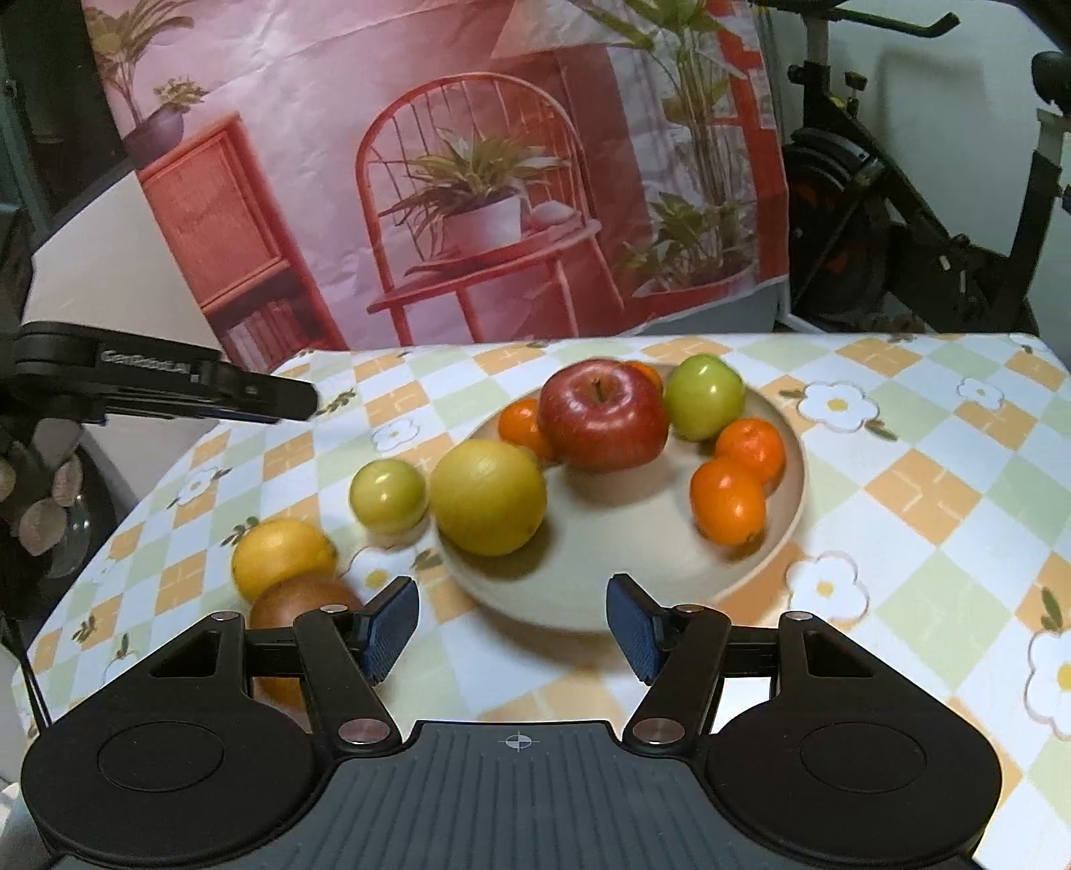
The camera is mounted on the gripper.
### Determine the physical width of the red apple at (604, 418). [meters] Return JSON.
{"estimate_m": 0.067}

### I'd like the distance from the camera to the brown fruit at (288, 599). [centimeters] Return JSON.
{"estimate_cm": 19.7}

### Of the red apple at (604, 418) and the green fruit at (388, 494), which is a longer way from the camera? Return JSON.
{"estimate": "green fruit"}

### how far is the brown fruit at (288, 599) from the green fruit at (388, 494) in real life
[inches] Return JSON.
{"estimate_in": 3.9}

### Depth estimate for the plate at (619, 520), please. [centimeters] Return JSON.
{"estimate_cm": 25.4}

